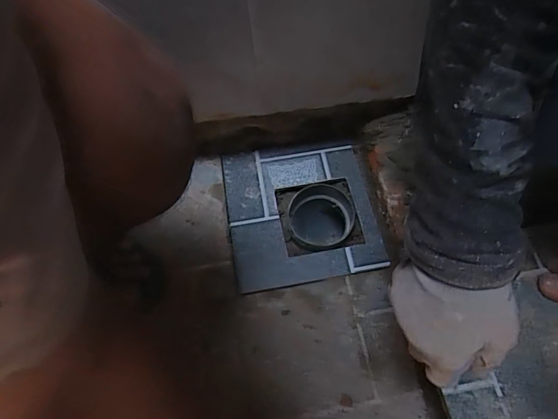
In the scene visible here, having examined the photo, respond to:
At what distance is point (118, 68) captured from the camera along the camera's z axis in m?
0.201

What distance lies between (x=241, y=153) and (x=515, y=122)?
1.500 feet

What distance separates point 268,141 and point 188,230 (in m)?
0.187

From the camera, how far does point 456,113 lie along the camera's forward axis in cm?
24.8

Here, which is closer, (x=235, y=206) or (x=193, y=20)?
(x=193, y=20)

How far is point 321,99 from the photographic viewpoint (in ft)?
1.807

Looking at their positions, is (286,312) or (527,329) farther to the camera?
(286,312)

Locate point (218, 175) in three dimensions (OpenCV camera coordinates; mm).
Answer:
(-90, -50, 628)

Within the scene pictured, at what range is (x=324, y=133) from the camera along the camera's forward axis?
62.9cm

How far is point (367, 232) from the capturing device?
57.9cm

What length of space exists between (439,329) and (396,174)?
316 millimetres

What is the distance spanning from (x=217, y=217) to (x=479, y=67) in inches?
16.79

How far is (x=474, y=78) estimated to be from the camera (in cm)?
23.5

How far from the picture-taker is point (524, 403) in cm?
39.3

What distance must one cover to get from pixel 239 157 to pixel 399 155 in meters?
0.241

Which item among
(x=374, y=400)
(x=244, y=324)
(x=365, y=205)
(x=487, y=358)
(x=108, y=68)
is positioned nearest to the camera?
(x=108, y=68)

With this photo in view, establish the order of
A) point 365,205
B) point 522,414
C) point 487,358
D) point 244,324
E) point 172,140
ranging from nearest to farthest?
point 172,140 → point 487,358 → point 522,414 → point 244,324 → point 365,205

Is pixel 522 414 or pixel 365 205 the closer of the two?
pixel 522 414

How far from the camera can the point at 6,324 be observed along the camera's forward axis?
6.37 inches

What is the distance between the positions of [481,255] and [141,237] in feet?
1.424

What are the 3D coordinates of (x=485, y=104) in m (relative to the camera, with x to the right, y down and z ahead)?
(0.119, -0.061, 0.234)

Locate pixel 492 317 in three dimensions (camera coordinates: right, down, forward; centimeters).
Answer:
(14.6, 7.4, 27.4)

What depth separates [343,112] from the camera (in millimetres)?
584
